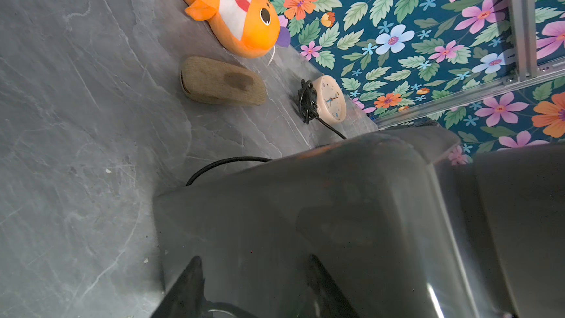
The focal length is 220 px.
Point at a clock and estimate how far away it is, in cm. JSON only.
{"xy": [330, 98], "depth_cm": 58.1}
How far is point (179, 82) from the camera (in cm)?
32.8
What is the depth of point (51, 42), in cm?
23.7
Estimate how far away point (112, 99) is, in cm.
26.3
